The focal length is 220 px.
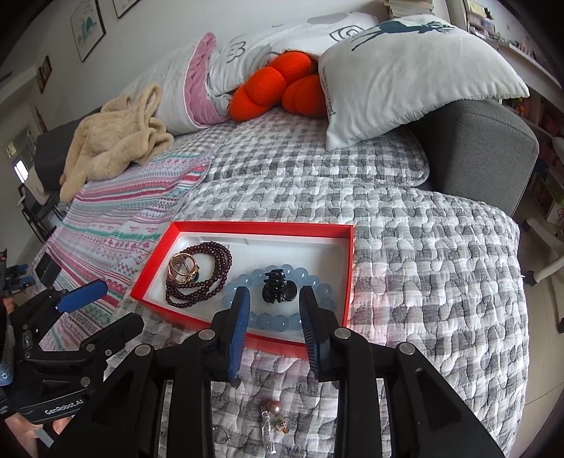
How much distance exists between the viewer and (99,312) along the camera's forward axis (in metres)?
0.28

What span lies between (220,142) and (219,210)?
330 millimetres

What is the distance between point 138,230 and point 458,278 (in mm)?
542

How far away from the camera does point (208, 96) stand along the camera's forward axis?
67.5 centimetres

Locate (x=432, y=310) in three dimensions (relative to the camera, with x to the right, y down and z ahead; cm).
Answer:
(13.7, 6.3, 14.5)

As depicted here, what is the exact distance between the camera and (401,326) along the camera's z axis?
147mm

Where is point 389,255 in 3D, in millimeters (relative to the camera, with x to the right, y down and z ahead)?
(113, 17, 193)

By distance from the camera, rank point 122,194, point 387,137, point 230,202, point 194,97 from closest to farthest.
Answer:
point 230,202 → point 387,137 → point 122,194 → point 194,97

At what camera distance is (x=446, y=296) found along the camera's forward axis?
14.9cm

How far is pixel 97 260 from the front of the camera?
38.8 centimetres

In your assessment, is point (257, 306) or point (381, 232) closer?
point (257, 306)

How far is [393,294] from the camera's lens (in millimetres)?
167

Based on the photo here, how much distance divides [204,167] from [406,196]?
40.1 centimetres

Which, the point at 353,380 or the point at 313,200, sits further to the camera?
the point at 313,200

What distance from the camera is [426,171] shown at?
11.25 inches

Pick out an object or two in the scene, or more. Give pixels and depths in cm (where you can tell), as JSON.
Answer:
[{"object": "grey checked quilt", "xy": [423, 268], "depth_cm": 17.3}, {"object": "blue bead bracelet", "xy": [279, 319]}]

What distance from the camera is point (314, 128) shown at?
468 millimetres

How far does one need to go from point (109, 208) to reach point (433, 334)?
2.782 feet
